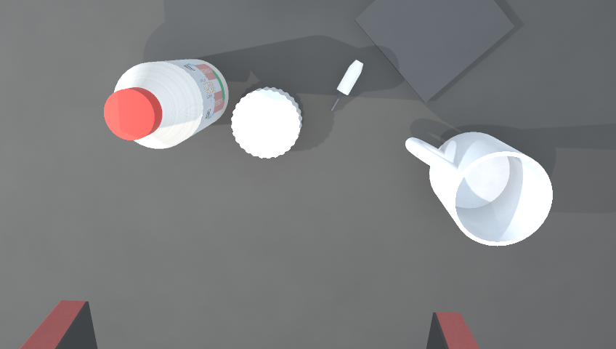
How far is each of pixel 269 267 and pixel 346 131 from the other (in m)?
0.15

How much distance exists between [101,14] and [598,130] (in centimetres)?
42.8

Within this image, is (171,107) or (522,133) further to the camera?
(522,133)

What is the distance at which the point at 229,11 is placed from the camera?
0.38 meters

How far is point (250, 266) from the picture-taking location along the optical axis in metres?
0.44

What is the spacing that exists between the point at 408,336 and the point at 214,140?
0.860ft

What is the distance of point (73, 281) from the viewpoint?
457 millimetres

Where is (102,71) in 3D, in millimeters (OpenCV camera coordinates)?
(-177, -88, 402)

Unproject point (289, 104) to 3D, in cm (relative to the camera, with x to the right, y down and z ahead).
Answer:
(-1.5, -5.6, 37.6)

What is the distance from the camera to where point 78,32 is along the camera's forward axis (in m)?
0.39

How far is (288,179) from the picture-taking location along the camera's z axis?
16.45 inches

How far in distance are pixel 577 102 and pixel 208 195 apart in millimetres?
327

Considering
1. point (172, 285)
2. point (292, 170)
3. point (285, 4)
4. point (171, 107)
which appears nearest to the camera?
point (171, 107)

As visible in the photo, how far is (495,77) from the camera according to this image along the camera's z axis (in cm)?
38.5

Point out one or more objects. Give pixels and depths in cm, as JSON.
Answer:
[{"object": "bottle", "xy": [165, 102], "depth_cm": 28.9}, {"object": "cap", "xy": [266, 122], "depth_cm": 38.1}, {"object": "plug", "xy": [348, 81], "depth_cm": 38.2}, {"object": "mug", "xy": [489, 189], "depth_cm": 40.6}, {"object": "tile", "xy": [433, 37], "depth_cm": 37.2}]

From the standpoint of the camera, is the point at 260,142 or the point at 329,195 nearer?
the point at 260,142

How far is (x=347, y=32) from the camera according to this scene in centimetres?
38.2

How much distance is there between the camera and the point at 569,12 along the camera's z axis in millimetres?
369
